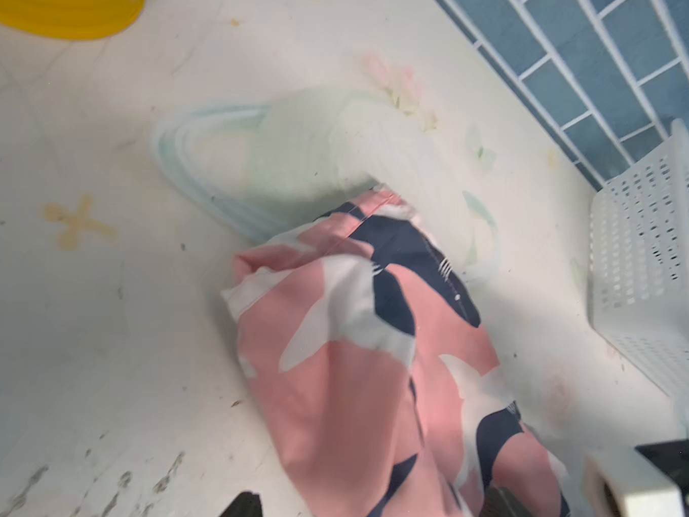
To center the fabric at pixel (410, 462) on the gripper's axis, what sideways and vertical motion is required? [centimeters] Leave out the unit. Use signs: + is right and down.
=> [1.4, 3.9]
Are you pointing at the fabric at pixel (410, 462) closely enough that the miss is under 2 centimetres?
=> nope
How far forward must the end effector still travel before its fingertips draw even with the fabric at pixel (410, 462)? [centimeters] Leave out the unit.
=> 3.8
